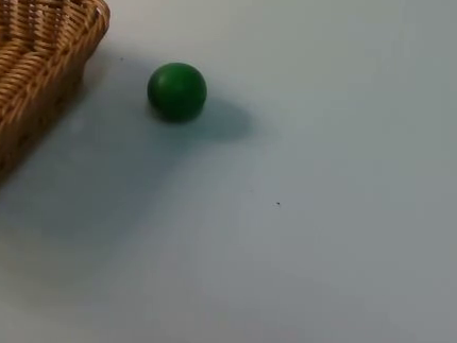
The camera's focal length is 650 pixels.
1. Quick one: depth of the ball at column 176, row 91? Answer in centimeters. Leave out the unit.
47.9
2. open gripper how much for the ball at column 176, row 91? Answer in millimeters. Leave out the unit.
44
